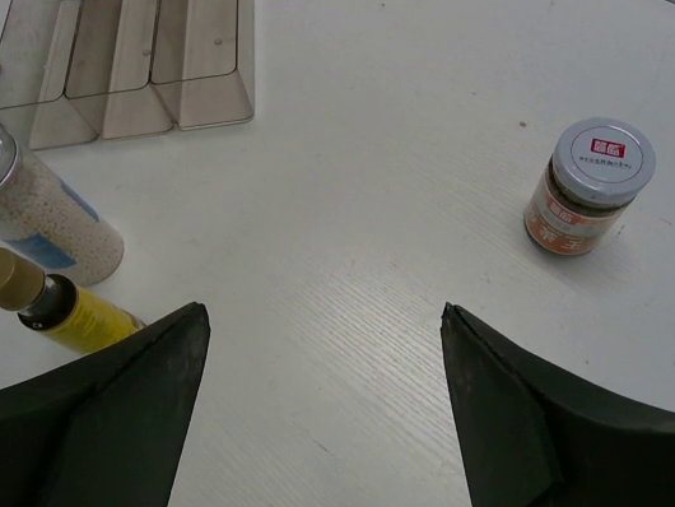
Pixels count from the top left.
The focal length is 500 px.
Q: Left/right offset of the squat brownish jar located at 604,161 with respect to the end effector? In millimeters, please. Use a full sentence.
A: The TCP must translate sideways to align with the squat brownish jar located at 604,161, by 170 millimeters to the right.
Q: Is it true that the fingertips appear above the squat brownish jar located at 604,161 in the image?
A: No.
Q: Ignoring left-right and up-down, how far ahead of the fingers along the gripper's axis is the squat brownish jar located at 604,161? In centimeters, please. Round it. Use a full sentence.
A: The forward distance from the fingertips along the gripper's pointing direction to the squat brownish jar located at 604,161 is 17 centimeters.
